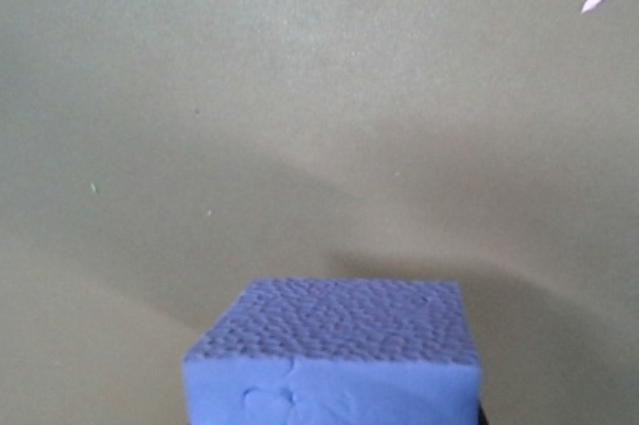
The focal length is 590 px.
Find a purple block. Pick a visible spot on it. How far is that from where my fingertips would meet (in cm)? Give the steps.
Where the fingertips would meet: at (348, 424), depth ≈ 16.4 cm
Purple block: at (330, 389), depth ≈ 11.3 cm
Ahead = object depth - fingertip depth = 11.3 - 16.4 = -5.1 cm
Right of the fingertips ≈ 0.0 cm
Down from the fingertips ≈ -2.6 cm
Total distance = sqrt(ahead^2 + right^2 + down^2) = sqrt((-5.1)^2 + 0.0^2 + (-2.6)^2) = 5.7 cm
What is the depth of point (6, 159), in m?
0.25
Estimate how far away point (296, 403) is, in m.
0.11
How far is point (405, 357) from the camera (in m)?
0.11
